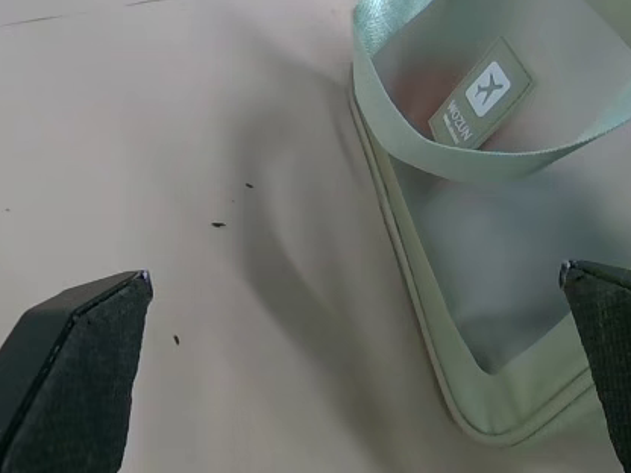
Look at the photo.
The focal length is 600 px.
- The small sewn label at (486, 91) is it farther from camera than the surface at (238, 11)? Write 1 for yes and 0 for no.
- 0
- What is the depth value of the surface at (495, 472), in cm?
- 19.7cm
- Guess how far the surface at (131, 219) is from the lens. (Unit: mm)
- 225mm
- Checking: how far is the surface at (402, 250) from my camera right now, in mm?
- 253mm
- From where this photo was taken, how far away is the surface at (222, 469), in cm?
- 17.0cm
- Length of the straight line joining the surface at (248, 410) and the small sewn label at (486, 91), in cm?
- 16.0cm
